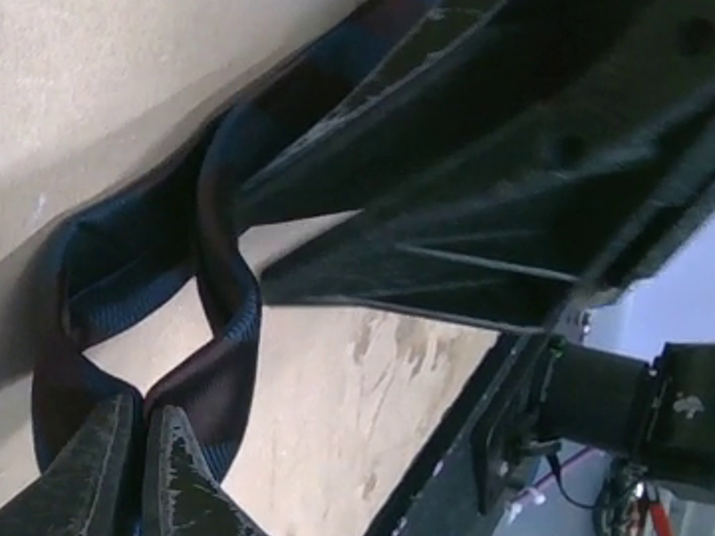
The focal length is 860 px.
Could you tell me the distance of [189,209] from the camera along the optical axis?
0.22 metres

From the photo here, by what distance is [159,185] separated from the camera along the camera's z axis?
0.688 ft

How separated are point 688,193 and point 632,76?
35 millimetres

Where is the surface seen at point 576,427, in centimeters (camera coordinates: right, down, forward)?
(13.3, 10.0, 56.9)

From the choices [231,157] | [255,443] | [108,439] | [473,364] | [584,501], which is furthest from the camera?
[584,501]

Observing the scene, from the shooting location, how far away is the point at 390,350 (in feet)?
1.27

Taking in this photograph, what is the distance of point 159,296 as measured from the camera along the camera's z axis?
215 mm

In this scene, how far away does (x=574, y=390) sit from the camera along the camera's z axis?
0.57 metres

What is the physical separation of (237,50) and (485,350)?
317 mm

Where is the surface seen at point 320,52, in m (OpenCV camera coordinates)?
(-0.012, -0.065, 0.262)

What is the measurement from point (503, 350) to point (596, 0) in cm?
35.9

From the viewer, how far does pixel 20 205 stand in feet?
0.58

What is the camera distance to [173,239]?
215 mm

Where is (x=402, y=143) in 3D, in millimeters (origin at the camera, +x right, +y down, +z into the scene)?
(11, -32, 230)

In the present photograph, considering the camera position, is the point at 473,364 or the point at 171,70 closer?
the point at 171,70

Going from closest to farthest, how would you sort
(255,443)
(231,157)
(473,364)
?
1. (231,157)
2. (255,443)
3. (473,364)

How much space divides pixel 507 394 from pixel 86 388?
407 mm

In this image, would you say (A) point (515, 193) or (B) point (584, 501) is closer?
(A) point (515, 193)

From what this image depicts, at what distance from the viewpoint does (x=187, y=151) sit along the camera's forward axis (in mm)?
221

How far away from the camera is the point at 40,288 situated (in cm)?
18.1

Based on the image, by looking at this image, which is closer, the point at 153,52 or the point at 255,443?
the point at 153,52

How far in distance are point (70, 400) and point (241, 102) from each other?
10.7 cm
